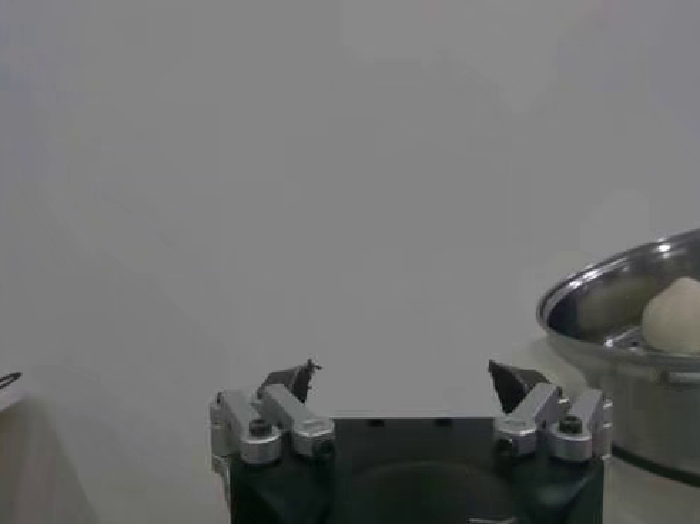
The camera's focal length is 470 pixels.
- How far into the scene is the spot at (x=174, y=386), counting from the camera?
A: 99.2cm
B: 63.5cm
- B
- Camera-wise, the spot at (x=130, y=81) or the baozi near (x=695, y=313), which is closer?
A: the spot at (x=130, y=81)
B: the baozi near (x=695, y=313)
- B
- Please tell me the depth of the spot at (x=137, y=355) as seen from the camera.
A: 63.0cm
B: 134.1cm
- A
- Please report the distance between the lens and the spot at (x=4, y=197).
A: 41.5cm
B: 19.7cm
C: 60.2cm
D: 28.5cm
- C
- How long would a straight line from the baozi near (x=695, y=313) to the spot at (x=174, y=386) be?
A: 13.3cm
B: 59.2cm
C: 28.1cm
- B
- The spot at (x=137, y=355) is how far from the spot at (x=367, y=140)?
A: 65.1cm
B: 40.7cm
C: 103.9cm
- B
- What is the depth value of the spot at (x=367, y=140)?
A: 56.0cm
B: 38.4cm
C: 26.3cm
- A
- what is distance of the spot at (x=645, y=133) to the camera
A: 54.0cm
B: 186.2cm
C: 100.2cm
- A
